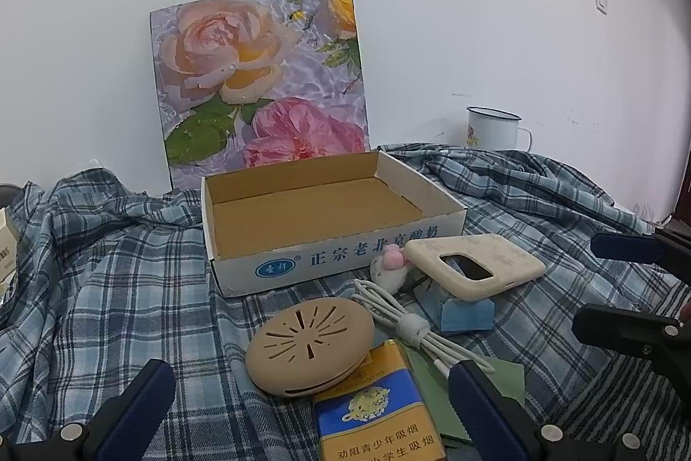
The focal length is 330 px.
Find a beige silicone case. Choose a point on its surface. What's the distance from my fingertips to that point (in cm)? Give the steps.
Where the fingertips would meet: pixel (312, 352), depth: about 13.1 cm
Beige silicone case: pixel (311, 345), depth: about 18.1 cm
Forward = object depth - fingertip depth = 18.1 - 13.1 = 5.0 cm
Right of the fingertips: about -0.1 cm
Down from the fingertips: about 0.9 cm
Straight-line distance = sqrt(forward^2 + right^2 + down^2) = sqrt(5.0^2 + (-0.1)^2 + 0.9^2) = 5.1 cm
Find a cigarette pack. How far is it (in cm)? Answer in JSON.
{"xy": [380, 433], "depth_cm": 13.0}
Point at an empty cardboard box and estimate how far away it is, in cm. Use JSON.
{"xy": [329, 216], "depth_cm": 35.5}
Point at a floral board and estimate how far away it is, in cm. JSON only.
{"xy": [260, 77], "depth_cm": 39.2}
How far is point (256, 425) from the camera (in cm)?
15.8
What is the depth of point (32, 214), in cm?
31.1
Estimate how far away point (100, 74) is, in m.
0.341
